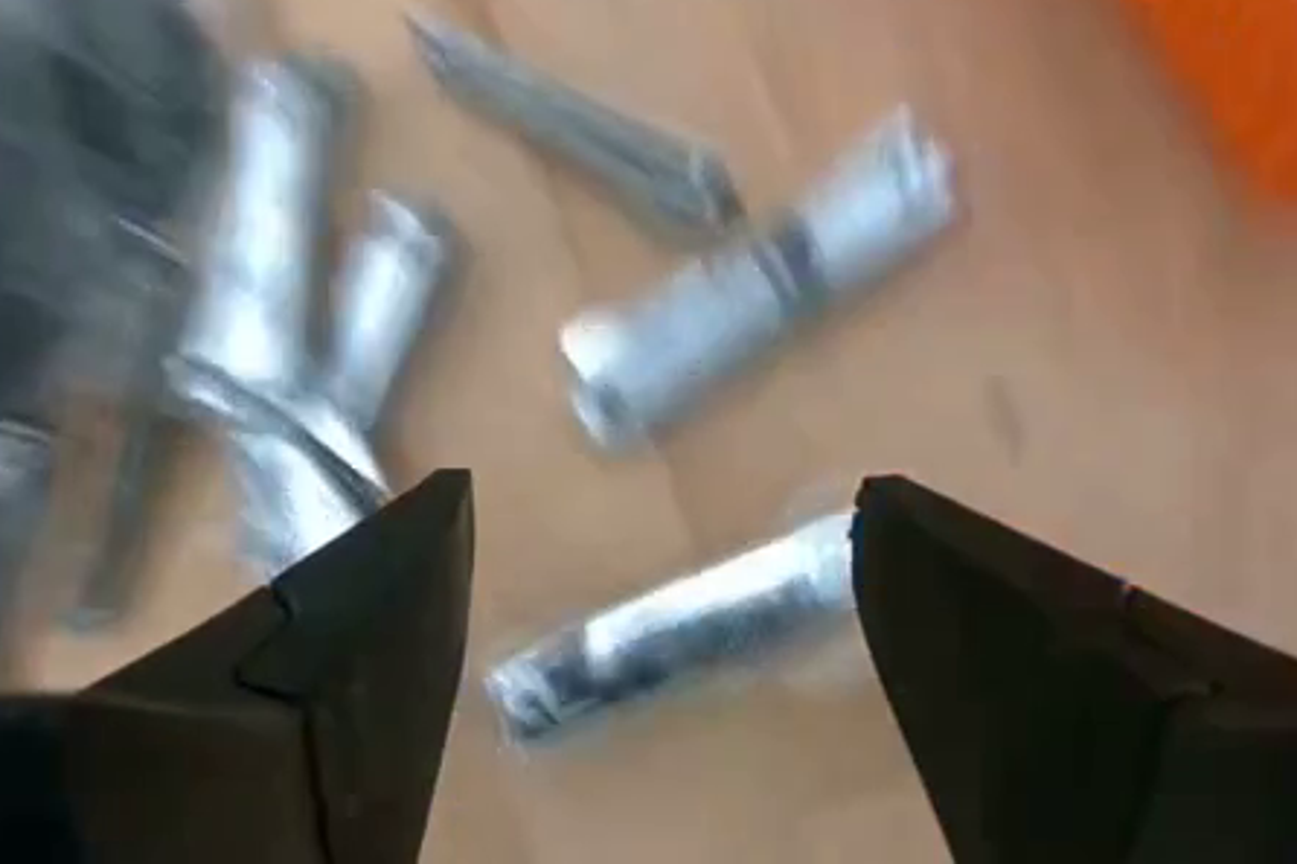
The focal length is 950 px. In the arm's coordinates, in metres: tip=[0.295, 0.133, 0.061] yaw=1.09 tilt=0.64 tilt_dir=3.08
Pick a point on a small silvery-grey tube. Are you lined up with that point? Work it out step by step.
Small silvery-grey tube: at (667, 626)
Going straight down, the gripper lands at: (727, 524)
Offset right in the image ~ -0.010 m
Offset up in the image ~ -0.018 m
Image right, in the arm's axes = (cos(yaw), sin(yaw)) = (cos(1.09), sin(1.09)) = (0.462, 0.887)
Image up, in the arm's axes = (-sin(yaw), cos(yaw)) = (-0.887, 0.462)
Move = offset right * image right + offset up * image up = -0.010 * (0.462, 0.887) + (-0.018) * (-0.887, 0.462) = (0.011, -0.017) m
Goal = tip + move = (0.295, 0.133) + (0.011, -0.017) = (0.306, 0.116) m
Length of the move = sqrt(0.011**2 + (-0.017)**2) = 0.02025 m
Lined up (within 0.02 m)? 0.02025 >= 0.02, so no
